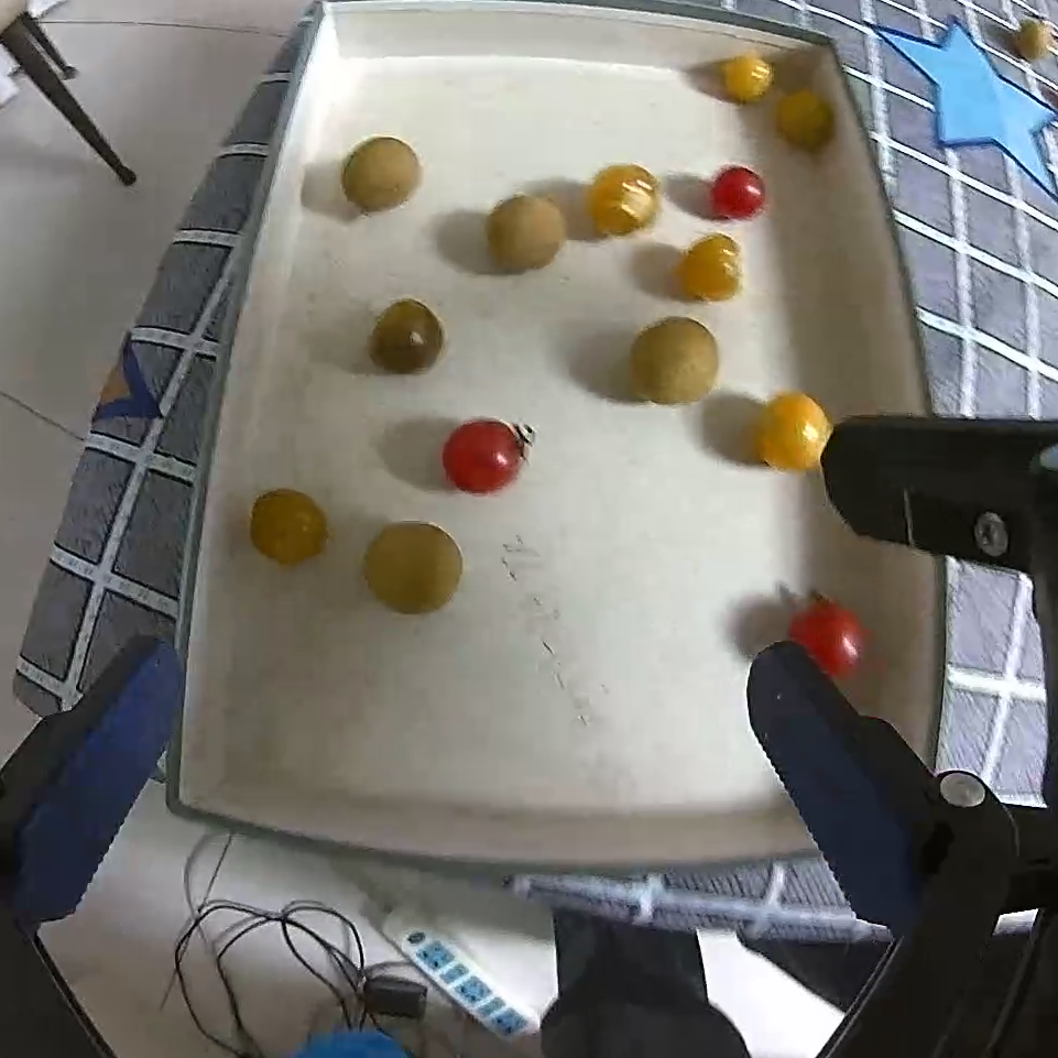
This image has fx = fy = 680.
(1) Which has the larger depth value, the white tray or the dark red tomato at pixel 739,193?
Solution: the dark red tomato
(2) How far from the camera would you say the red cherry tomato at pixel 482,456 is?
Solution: 18.5 cm
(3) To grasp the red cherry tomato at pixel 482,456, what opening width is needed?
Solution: 2.2 cm
